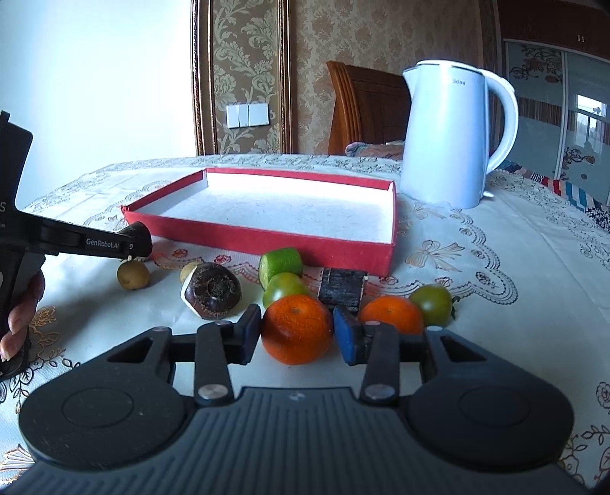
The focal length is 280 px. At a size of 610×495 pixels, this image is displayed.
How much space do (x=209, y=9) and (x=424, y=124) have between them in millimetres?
944

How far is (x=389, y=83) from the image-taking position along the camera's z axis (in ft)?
4.383

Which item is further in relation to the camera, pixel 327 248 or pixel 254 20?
pixel 254 20

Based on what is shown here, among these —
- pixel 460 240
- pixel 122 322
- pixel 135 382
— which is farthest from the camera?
pixel 460 240

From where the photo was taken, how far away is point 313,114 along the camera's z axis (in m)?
1.255

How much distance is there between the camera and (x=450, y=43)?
5.172 feet

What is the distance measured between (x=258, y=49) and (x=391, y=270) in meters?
1.083

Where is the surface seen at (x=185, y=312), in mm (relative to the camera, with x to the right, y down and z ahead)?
(-88, 57, 209)

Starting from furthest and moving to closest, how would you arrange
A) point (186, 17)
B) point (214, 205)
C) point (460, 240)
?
point (186, 17) → point (214, 205) → point (460, 240)

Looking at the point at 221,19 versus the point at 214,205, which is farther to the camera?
the point at 221,19

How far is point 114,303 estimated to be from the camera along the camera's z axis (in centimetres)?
21.2

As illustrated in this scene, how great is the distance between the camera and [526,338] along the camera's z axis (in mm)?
161

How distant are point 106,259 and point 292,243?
21.9 cm

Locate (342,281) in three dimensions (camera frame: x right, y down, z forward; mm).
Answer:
(32, 29, 196)

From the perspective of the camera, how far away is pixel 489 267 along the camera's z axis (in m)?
0.251

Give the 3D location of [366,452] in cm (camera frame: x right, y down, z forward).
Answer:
(1.2, 3.7, 3.9)

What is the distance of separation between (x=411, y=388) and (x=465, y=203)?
1.193ft

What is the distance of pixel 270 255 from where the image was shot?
0.745 feet

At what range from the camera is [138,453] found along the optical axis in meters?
0.034

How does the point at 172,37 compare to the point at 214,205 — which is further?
the point at 172,37

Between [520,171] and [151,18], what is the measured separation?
2440mm

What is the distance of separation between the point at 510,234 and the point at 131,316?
45.5 cm

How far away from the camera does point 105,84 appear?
0.768 meters
